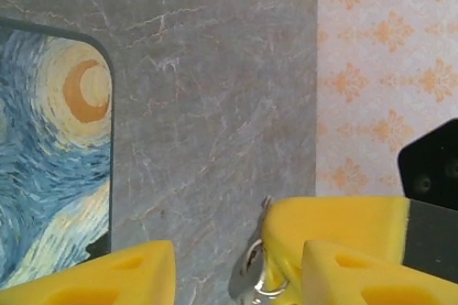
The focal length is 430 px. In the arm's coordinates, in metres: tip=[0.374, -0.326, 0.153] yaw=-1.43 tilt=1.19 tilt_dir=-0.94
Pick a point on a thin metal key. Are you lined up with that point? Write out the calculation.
Thin metal key: at (247, 276)
Going straight down, the gripper lands at: (39, 228)
Error right in the picture ≈ 0.028 m
Error up in the picture ≈ -0.016 m
Picture right, in the arm's axes = (cos(yaw), sin(yaw)) = (cos(-1.43), sin(-1.43)) = (0.140, -0.990)
Picture up, in the arm's axes = (-sin(yaw), cos(yaw)) = (0.990, 0.140)
Move = error right × picture right + error up × picture up = 0.028 × (0.140, -0.990) + (-0.016) × (0.990, 0.140) = (-0.012, -0.030) m
Target = tip + move = (0.374, -0.326) + (-0.012, -0.030) = (0.362, -0.356) m
Length of the move = √((-0.012)² + (-0.030)²) = 0.032 m
Lined up (within 0.02 m)? 0.032 ≥ 0.02, so no
